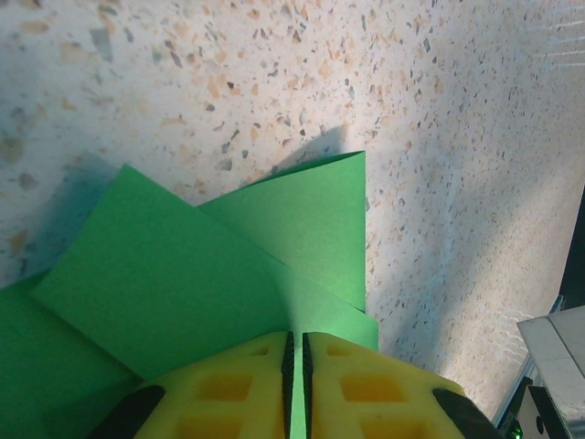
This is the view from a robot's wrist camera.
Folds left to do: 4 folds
Work out how far the paper near (183, 274) is from the camera's viewpoint. Give it in meters.

0.065m

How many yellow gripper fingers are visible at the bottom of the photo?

Two

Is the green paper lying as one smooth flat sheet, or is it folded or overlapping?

It is folded or overlapping, with corners sticking out.

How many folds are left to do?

4 folds

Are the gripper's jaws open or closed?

Nearly closed, with a narrow gap

